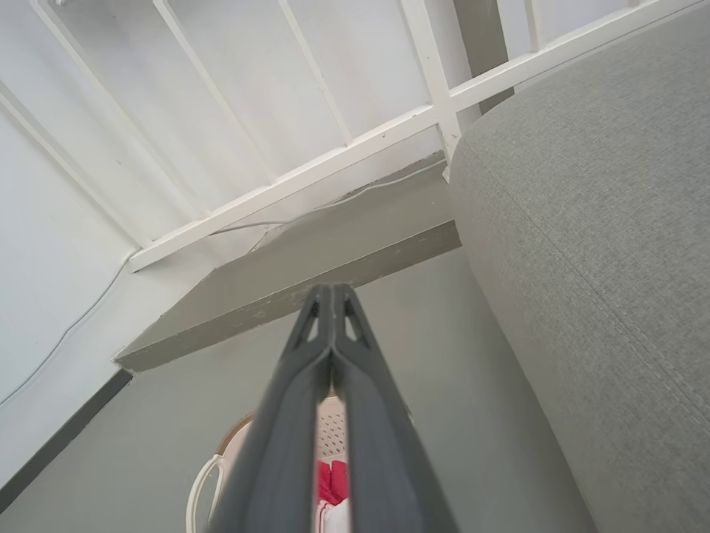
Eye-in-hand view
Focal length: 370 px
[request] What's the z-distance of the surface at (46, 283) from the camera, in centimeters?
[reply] 78
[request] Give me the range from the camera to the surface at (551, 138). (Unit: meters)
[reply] 0.34
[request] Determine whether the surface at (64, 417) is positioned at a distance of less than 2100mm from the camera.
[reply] yep
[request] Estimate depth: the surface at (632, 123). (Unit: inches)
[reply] 11
